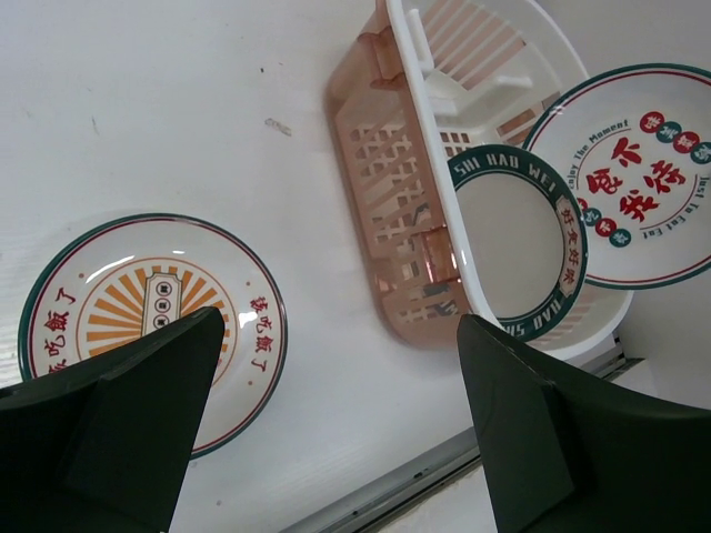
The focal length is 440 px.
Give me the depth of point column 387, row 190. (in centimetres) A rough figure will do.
42 cm
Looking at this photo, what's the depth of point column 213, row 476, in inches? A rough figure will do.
14 in
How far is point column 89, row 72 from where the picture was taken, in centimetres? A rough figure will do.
37 cm
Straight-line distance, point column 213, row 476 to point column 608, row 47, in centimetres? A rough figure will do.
89 cm
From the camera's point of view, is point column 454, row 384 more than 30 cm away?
Yes
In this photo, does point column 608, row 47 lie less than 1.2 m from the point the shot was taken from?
Yes
